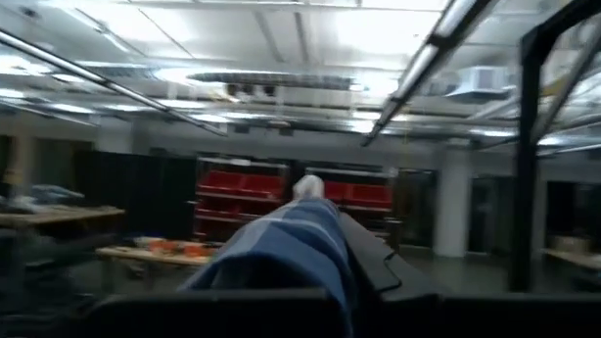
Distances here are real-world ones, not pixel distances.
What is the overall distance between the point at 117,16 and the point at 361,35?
2511 mm

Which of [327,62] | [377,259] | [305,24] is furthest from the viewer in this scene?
[327,62]

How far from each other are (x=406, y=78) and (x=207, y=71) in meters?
2.649

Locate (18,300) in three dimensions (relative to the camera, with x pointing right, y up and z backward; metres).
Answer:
(-1.974, -0.918, -2.219)

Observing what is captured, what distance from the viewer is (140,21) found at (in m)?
3.338

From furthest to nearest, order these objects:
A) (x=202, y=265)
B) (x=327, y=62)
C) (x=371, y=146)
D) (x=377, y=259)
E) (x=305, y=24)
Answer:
(x=371, y=146) > (x=327, y=62) > (x=305, y=24) > (x=202, y=265) > (x=377, y=259)

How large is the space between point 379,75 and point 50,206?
12.626 feet

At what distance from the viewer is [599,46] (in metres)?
0.505

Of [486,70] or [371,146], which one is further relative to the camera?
[371,146]

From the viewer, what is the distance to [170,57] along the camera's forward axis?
408.5 cm

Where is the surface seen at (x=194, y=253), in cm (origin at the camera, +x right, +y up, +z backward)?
(-94.7, -75.3, -283.0)

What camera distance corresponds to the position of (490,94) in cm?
344.3

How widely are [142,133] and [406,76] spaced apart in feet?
13.768

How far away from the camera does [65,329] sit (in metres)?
2.001

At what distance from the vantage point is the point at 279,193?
3948 mm

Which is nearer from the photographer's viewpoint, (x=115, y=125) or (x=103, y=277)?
(x=103, y=277)

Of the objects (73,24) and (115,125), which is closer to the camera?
(73,24)

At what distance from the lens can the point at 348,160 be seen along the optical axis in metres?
4.861

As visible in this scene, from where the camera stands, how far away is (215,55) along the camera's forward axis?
3.971 meters

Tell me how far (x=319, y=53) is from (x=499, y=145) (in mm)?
3192

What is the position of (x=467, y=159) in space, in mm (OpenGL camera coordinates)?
(2546, 149, -4764)

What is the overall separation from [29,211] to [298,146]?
10.640 ft

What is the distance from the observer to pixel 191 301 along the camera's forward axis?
3.5 centimetres
